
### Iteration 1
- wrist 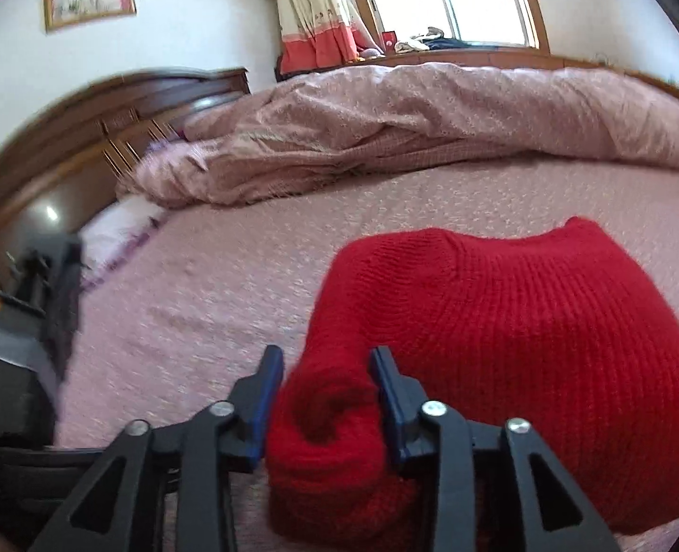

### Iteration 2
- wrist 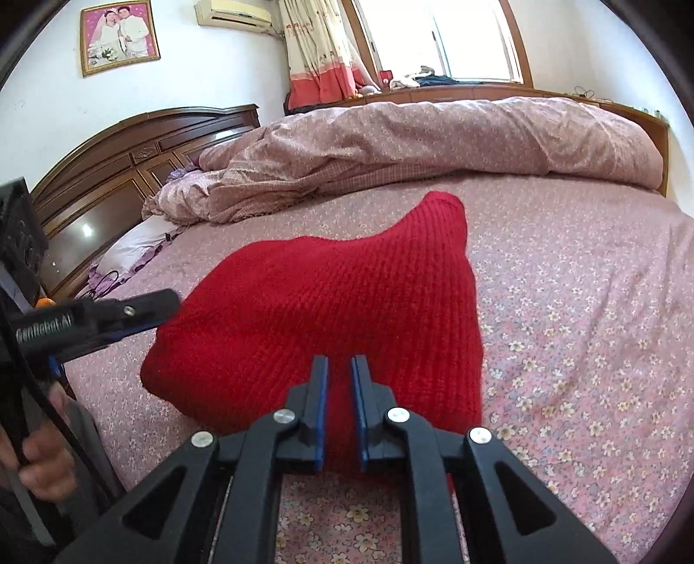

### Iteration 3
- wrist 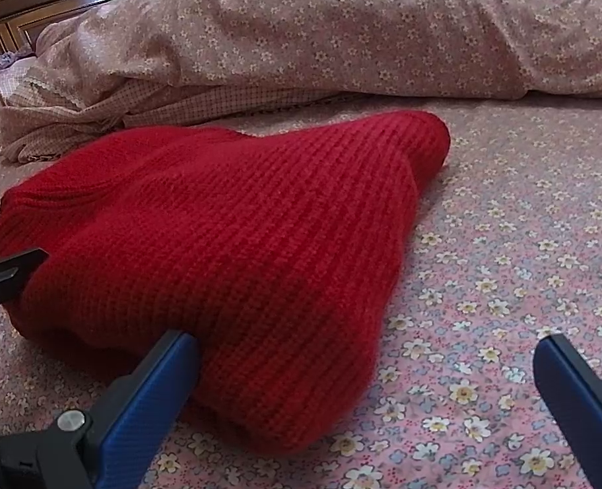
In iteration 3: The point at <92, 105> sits 47.2cm from the camera.
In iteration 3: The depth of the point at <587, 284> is 16.4cm.
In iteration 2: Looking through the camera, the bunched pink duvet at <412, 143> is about 43.7cm away.
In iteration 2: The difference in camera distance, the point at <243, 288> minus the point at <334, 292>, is 3.8cm.
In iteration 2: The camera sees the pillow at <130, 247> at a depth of 68.1cm.
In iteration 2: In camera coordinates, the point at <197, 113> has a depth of 118.9cm.
